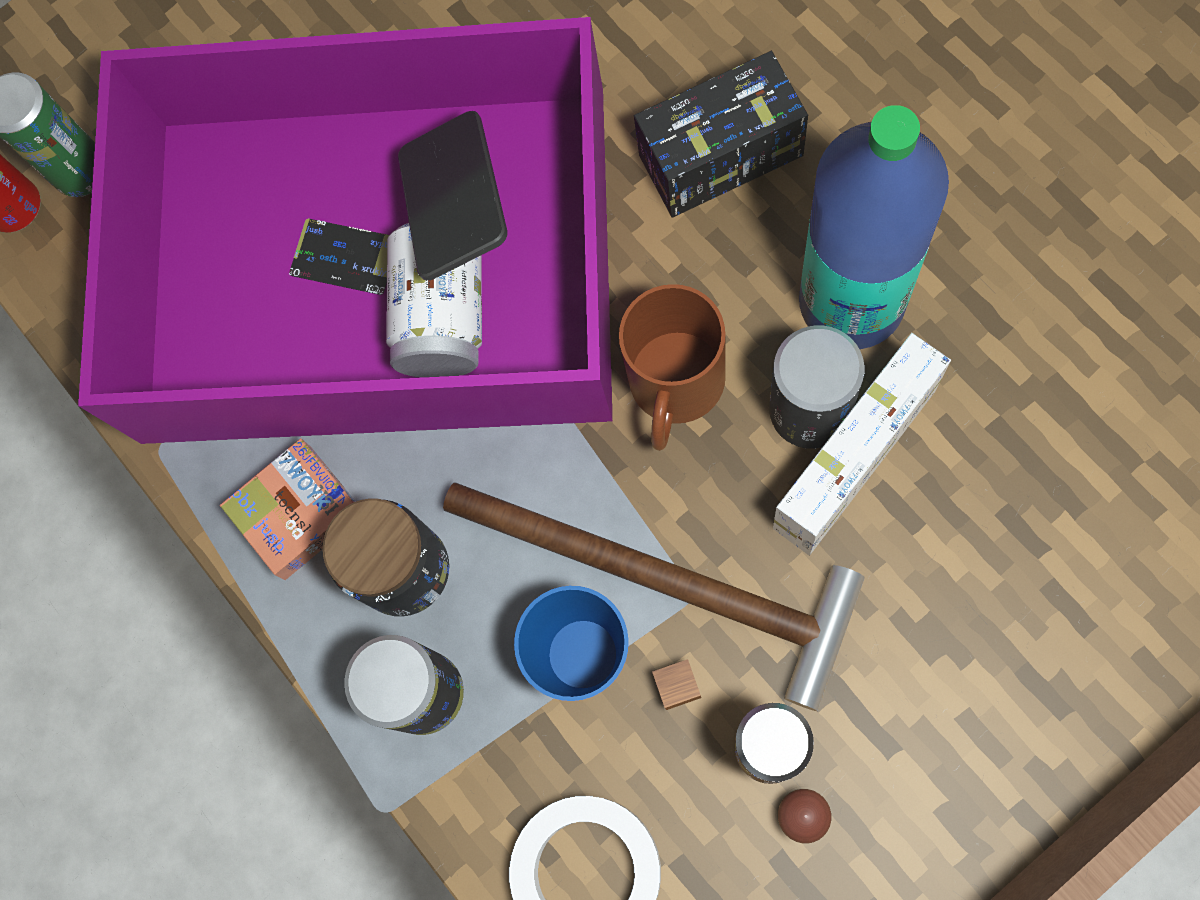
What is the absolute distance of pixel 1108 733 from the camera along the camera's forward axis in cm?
107.9

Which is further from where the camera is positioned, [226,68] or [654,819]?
[226,68]

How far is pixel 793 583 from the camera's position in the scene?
44.36 inches

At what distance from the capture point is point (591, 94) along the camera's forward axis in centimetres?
111.1

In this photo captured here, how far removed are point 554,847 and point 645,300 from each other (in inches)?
16.76

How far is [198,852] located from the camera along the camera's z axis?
71.34 inches

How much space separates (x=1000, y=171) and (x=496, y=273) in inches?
17.02

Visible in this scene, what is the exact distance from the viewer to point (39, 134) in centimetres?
115.4

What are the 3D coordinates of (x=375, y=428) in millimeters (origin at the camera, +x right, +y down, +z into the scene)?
(-185, -18, 1173)

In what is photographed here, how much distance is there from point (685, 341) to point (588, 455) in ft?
0.41

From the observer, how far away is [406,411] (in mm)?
1125

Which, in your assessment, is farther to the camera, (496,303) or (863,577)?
(496,303)

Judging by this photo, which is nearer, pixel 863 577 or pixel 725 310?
pixel 863 577

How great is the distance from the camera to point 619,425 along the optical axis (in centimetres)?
117.0

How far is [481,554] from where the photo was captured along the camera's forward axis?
1.15 meters

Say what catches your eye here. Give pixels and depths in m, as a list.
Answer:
- card [341,256]: 1.223 m
- jar [431,314]: 1.122 m

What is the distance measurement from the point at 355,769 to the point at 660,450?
0.35 metres

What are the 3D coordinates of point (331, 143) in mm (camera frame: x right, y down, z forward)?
(-236, -269, 1250)
